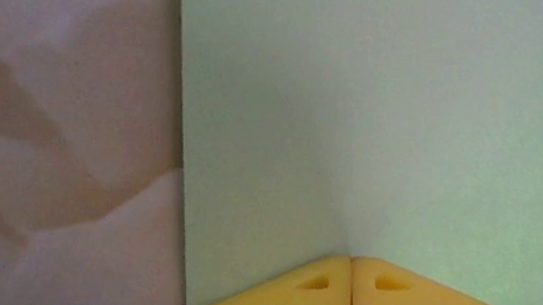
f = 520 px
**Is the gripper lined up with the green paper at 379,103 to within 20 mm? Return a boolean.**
False

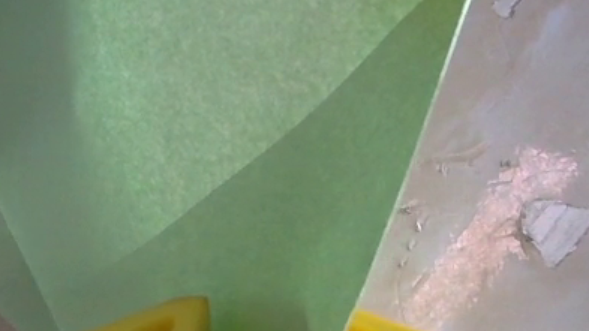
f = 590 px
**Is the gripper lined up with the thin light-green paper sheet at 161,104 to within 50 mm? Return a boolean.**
True

